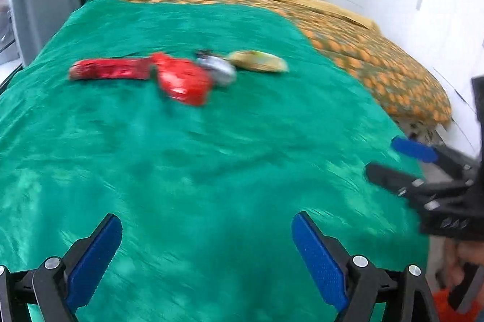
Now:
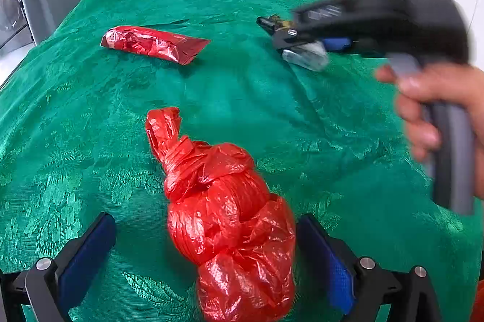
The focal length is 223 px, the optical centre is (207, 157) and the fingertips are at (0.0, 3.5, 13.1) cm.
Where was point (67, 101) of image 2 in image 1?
[40, 119]
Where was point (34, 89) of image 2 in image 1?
[17, 108]
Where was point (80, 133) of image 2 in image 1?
[47, 143]
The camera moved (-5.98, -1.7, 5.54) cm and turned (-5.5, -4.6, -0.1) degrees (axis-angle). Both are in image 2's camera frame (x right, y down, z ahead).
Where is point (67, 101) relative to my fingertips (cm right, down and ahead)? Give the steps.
Match in image 1: (40, 119)
Lens distortion: too large to triangulate
Depth by eye ≈ 16.8 cm
Right of the camera ≈ -12.7 cm
Down from the camera ≈ -5.0 cm
From the fingertips = (right, down, depth) - fingertips = (-12.7, -5.0, 16.8) - (0.0, 3.5, 13.1) = (-12.7, -8.5, 3.7) cm
Between the fingers? no
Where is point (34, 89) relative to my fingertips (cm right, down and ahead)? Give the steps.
Match in image 1: (17, 108)
Lens distortion: too large to triangulate
Depth by eye ≈ 18.2 cm
Right of the camera ≈ -19.1 cm
Down from the camera ≈ -7.5 cm
From the fingertips = (right, down, depth) - fingertips = (-19.1, -7.5, 18.2) - (0.0, 3.5, 13.1) = (-19.1, -11.0, 5.1) cm
Between the fingers? no
